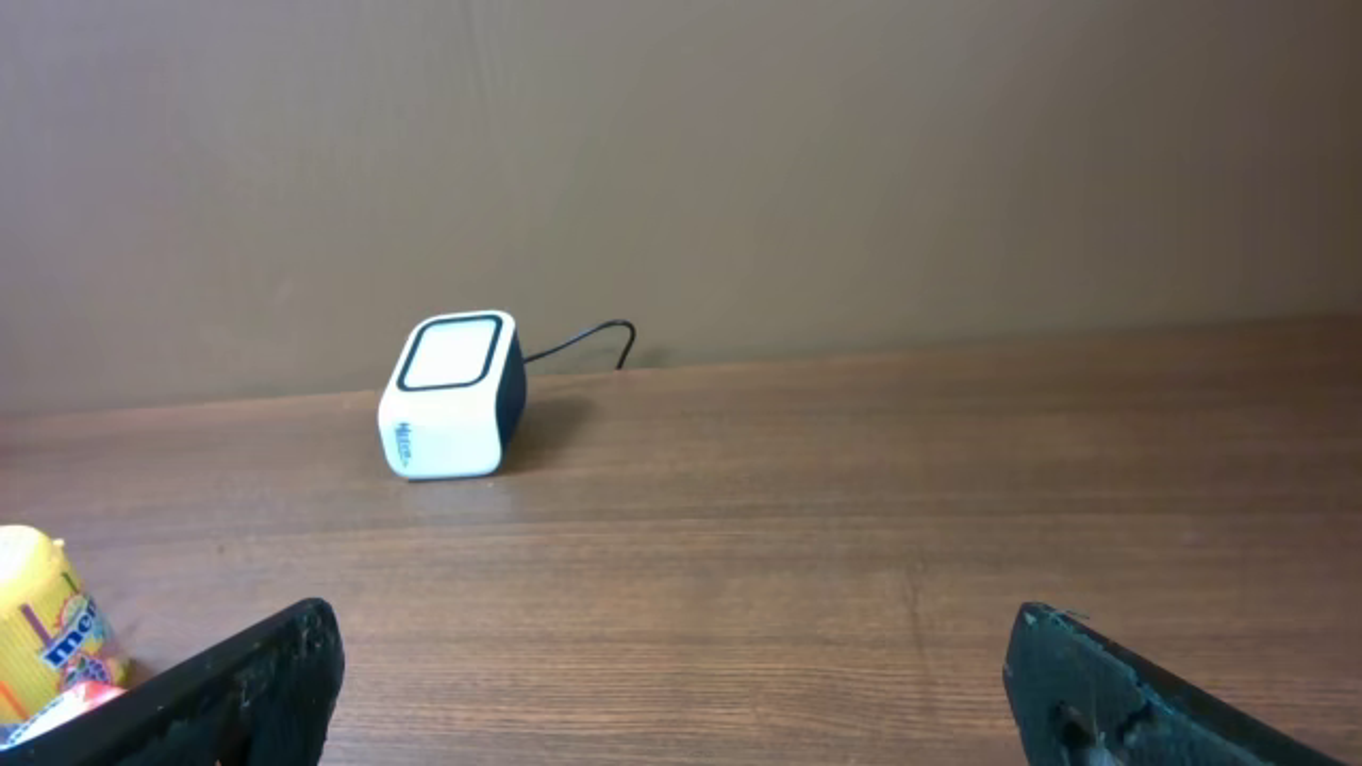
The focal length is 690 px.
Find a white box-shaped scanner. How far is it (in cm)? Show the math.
Position in the image: (452, 405)
Edges: (384, 394), (526, 394)
Span in the image = 526 − 384 = 142 px
True span ≈ 10.3 cm
Distance = focal length × true span / span in the image = 690 × 10.3 / 142 = 50.0 cm
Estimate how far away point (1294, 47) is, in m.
0.503
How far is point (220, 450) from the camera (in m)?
0.601
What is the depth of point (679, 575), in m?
0.384
